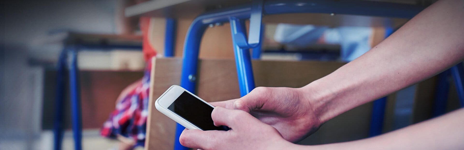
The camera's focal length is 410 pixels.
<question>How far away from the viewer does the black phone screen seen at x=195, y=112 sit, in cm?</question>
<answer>It's about 52.8 cm away.</answer>
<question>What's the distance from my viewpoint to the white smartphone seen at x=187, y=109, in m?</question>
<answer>It's 0.526 m away.</answer>
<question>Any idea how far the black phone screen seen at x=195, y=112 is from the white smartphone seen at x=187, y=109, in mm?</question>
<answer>That's roughly 11 mm.</answer>
